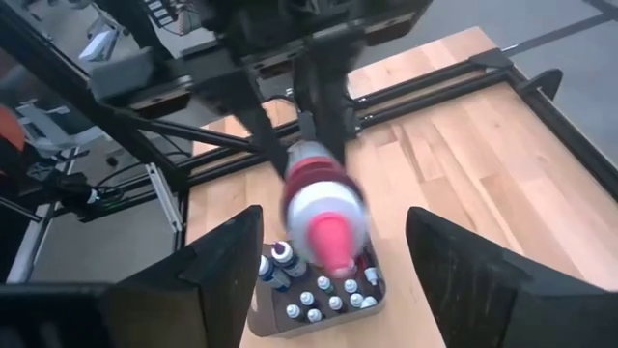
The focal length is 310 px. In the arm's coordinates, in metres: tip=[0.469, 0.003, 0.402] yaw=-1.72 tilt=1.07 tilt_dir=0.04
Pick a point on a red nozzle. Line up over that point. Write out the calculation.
Red nozzle: pixel (329, 236)
Spot straight below the gripper: (338, 226)
Error right in the image ≈ -0.001 m
Error up in the image ≈ -0.007 m
Image right, in the arm's axes = (cos(yaw), sin(yaw)) = (cos(-1.72), sin(-1.72)) = (-0.149, -0.989)
Image up, in the arm's axes = (-sin(yaw), cos(yaw)) = (0.989, -0.149)
Move = error right * image right + error up * image up = -0.001 * (-0.149, -0.989) + (-0.007) * (0.989, -0.149) = (-0.007, 0.002) m
New position = tip + move = (0.469, 0.003) + (-0.007, 0.002) = (0.462, 0.005) m
Length of the move = sqrt((-0.007)^2 + 0.002^2) = 0.007 m
Lined up already (within 0.02 m)? 0.007 < 0.02, so yes
